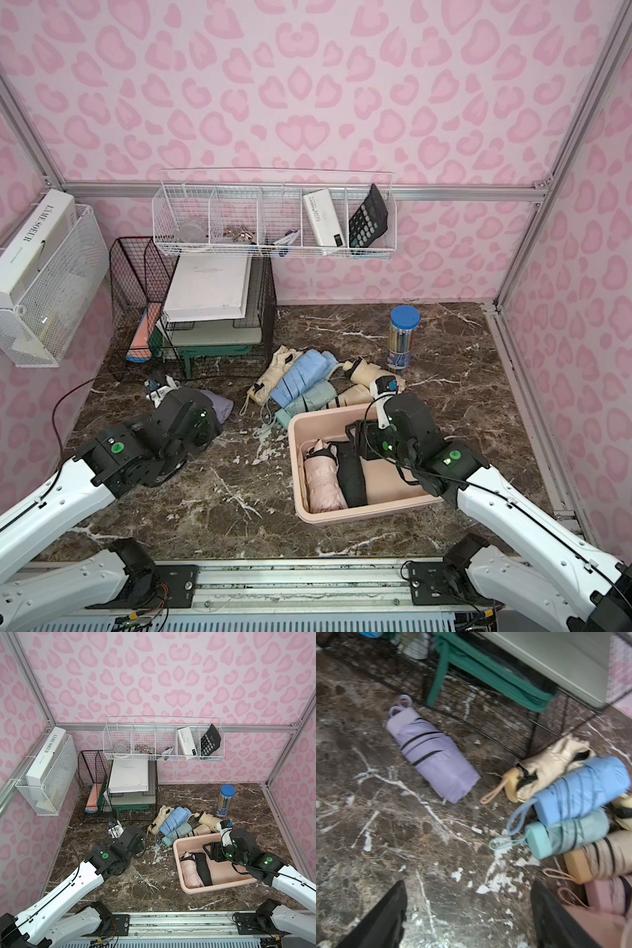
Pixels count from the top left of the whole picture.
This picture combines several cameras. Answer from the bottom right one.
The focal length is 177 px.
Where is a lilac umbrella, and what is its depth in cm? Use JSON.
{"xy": [432, 755], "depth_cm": 26.0}
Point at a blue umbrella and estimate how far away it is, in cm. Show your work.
Location: (580, 790)
Opposite edges: (509, 834), (624, 765)
Size in pixels = sqrt((624 - 509)**2 + (834 - 765)**2) = 134 px
Physical size ~ 21.6 cm
Depth = focal length * physical size / size in pixels = 177 * 21.6 / 134 = 28.5 cm
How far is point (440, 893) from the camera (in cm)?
25.6
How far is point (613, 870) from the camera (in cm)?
29.7
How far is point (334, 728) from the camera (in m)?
0.27
